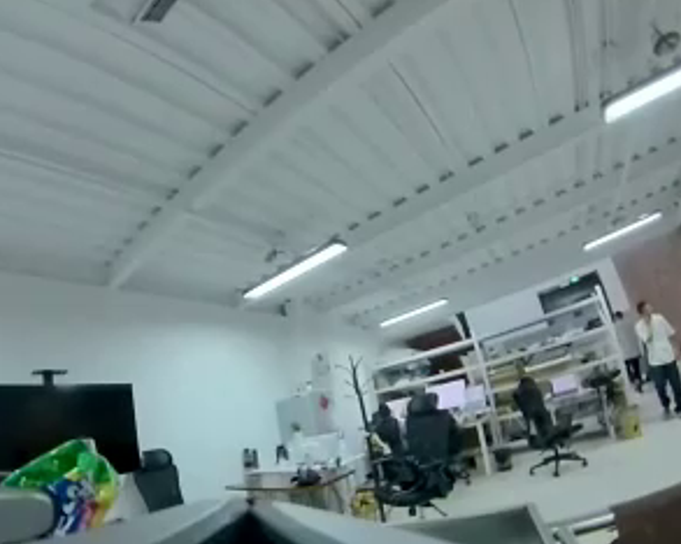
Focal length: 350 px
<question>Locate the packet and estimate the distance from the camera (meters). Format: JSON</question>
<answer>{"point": [56, 484], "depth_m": 0.12}</answer>
